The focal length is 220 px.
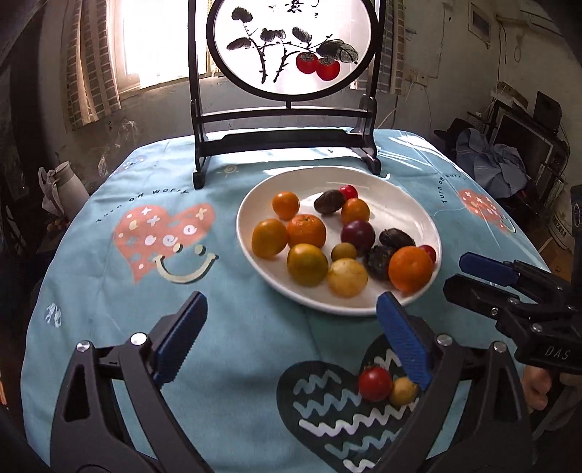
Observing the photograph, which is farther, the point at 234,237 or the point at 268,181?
the point at 268,181

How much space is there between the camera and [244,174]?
376 mm

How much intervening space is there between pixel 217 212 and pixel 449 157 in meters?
1.220

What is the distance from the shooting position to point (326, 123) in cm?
102.3

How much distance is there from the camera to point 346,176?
35.4 cm

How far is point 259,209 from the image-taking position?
0.292m

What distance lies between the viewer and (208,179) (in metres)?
0.379

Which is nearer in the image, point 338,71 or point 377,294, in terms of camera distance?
point 377,294

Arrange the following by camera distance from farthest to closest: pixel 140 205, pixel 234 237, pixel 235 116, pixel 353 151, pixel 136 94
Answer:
pixel 136 94
pixel 353 151
pixel 235 116
pixel 140 205
pixel 234 237

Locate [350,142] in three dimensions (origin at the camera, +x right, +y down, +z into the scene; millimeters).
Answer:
(127, -190, 441)

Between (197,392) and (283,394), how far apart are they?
0.073m

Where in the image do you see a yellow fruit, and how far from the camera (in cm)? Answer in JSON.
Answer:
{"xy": [403, 391], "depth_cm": 12.9}

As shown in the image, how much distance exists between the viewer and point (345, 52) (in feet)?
0.962

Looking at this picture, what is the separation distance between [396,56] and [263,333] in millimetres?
1074

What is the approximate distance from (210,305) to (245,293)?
3.8cm

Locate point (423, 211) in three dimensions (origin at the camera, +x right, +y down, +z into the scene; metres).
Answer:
(0.188, -0.027, 0.279)

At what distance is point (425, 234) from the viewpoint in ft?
0.850

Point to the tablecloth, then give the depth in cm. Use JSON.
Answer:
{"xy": [108, 291], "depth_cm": 18.9}

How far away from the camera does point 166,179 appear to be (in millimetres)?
375

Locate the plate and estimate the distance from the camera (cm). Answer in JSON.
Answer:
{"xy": [394, 209], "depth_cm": 31.7}

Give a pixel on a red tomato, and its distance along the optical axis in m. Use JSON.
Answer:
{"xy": [374, 378], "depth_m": 0.139}
